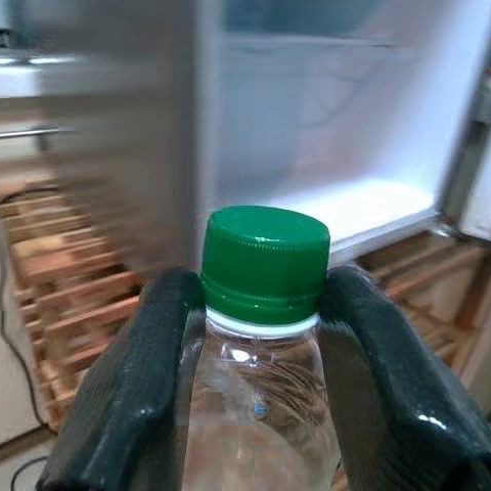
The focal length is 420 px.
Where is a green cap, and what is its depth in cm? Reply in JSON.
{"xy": [266, 255], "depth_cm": 8.3}
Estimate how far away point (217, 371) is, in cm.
9.2
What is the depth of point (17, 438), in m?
0.829
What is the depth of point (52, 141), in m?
0.564
